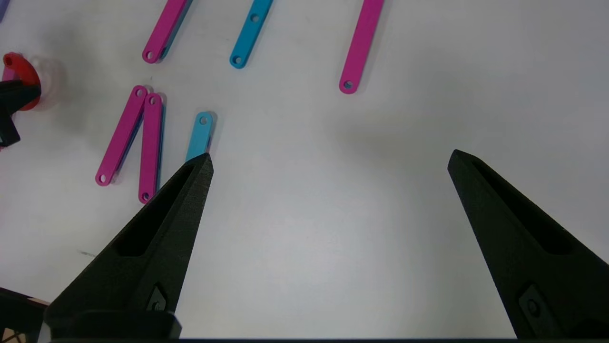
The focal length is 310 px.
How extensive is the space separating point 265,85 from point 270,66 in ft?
0.07

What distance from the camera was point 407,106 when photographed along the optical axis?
322 millimetres

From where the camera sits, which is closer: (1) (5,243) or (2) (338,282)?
(2) (338,282)

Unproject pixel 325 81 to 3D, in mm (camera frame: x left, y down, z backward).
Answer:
(-20, -102, -336)

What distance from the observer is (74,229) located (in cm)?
38.8

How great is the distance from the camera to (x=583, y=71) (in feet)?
0.97

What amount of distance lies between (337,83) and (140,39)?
9.78 inches

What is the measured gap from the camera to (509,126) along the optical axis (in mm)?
306

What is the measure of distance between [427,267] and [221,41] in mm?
336

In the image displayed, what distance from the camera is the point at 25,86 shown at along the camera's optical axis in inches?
14.34

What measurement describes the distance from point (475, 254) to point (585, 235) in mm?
101

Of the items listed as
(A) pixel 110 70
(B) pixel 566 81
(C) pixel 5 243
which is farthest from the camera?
(C) pixel 5 243

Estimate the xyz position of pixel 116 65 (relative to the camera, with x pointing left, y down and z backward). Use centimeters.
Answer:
(23.5, -13.6, -37.9)

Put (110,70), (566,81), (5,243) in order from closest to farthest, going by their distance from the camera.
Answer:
1. (566,81)
2. (110,70)
3. (5,243)

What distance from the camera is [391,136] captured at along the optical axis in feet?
1.06

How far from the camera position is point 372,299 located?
12.65 inches

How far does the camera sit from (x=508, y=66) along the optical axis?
1.007 feet

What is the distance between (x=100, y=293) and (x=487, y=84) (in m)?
0.35

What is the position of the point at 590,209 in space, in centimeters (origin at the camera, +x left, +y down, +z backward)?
(-26.9, 3.2, -29.2)

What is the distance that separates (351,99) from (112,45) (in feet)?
1.00

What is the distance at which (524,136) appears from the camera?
11.93 inches

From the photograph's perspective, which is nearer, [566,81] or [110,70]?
[566,81]

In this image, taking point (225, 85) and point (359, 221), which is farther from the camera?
point (225, 85)
